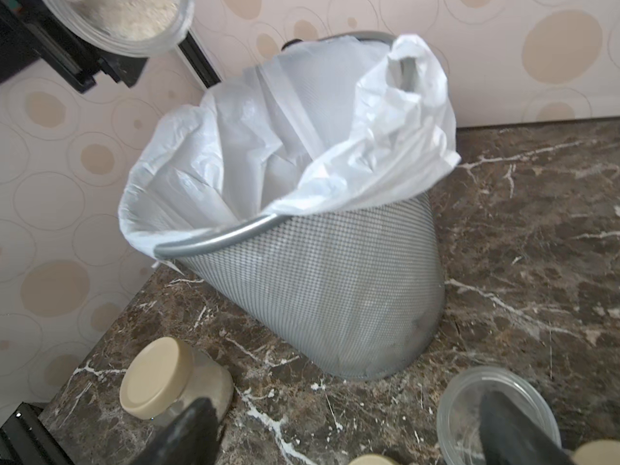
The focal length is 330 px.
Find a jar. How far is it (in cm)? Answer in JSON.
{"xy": [171, 376], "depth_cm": 36.1}
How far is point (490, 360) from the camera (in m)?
0.354
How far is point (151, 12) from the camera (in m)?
0.213
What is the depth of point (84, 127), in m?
0.654
